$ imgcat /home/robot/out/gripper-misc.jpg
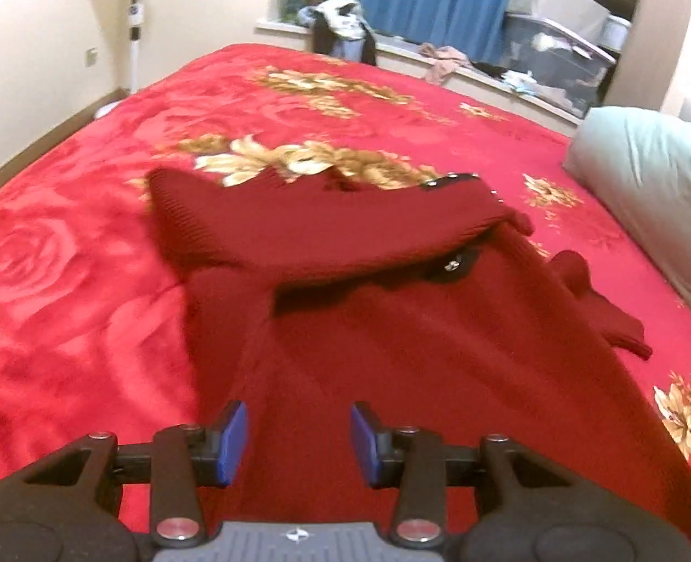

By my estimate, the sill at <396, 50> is 183 centimetres from the camera.
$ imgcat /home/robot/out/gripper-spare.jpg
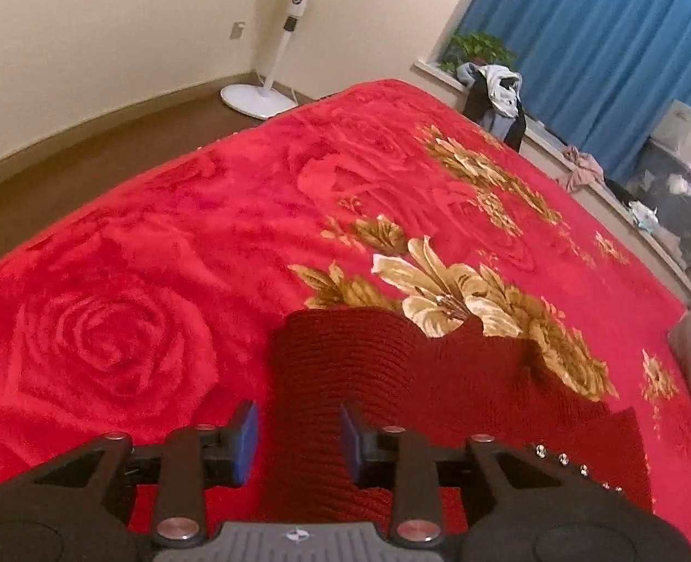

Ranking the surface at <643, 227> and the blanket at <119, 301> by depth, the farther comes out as the surface at <643, 227>.
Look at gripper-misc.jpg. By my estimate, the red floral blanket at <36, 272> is 29 centimetres from the camera.
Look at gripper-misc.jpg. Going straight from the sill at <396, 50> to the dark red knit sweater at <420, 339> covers 193 centimetres.
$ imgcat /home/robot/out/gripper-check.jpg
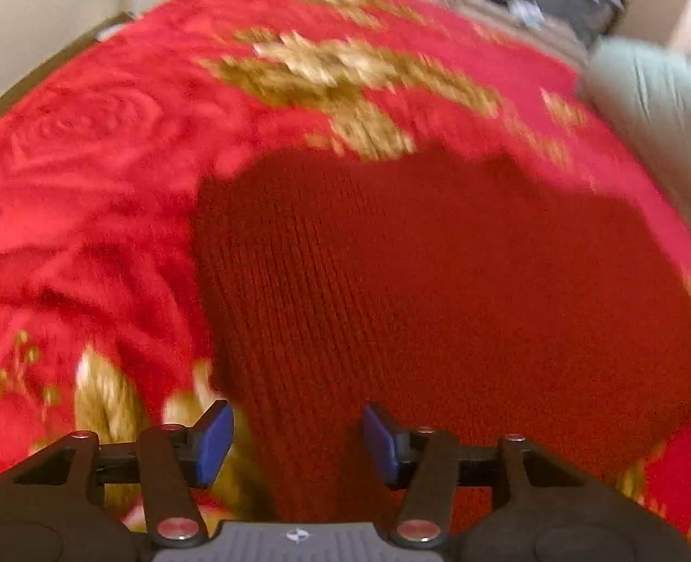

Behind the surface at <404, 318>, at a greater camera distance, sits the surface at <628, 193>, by 40 centimetres.
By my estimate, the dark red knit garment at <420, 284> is 24 centimetres from the camera.
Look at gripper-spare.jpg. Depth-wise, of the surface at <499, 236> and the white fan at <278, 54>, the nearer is the surface at <499, 236>.
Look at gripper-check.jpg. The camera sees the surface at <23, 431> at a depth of 15 centimetres.
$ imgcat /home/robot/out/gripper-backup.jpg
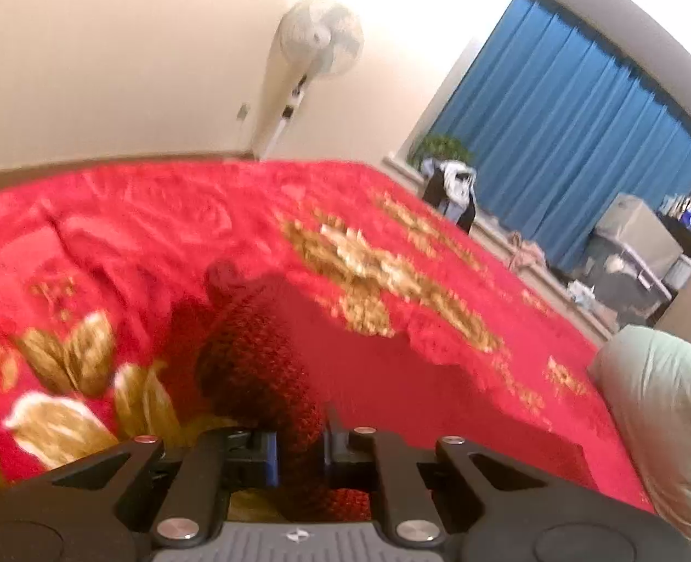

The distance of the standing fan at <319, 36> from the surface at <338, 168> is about 97 centimetres.
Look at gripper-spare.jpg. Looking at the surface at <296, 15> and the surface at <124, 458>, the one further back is the surface at <296, 15>.
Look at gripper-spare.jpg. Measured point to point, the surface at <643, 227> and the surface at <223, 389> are 215 centimetres apart.
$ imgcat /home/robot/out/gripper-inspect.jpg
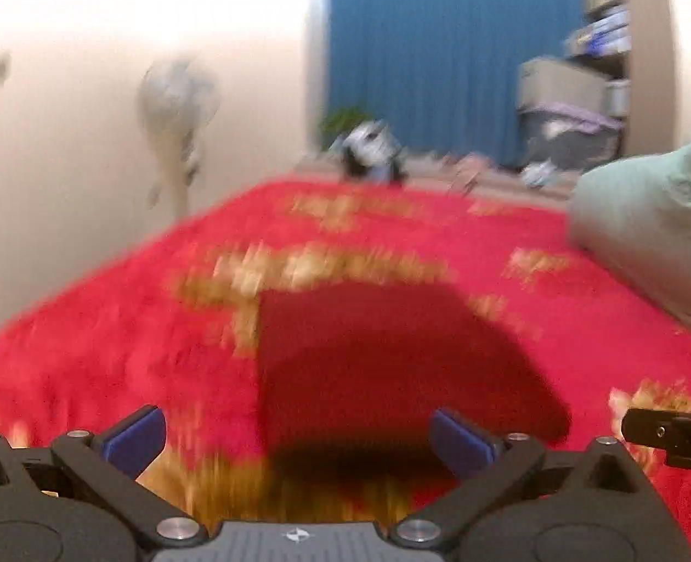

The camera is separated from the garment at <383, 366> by 33 centimetres.
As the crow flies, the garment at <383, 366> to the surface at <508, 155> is 270 centimetres.
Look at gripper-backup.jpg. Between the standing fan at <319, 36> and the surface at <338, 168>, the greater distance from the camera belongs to the standing fan at <319, 36>.
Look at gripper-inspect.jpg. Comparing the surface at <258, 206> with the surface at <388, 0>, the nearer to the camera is the surface at <258, 206>.
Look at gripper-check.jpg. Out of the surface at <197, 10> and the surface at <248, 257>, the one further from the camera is the surface at <197, 10>.
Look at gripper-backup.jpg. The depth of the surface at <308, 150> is 225 centimetres.
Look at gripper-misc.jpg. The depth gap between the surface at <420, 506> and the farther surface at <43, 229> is 27 centimetres.
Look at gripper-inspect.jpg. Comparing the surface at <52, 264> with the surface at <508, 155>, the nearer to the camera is the surface at <52, 264>.
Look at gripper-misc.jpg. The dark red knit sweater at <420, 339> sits 34 centimetres from the camera.
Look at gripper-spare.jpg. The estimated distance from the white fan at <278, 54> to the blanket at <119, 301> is 175 centimetres.
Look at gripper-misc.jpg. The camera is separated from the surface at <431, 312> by 37 centimetres.
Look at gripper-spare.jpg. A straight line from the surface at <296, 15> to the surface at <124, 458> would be 191 centimetres long.
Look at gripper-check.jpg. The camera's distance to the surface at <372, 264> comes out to 24 centimetres.
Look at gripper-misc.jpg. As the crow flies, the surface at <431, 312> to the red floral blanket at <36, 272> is 37 centimetres.
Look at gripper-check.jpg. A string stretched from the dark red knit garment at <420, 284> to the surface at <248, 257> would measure 10 centimetres.
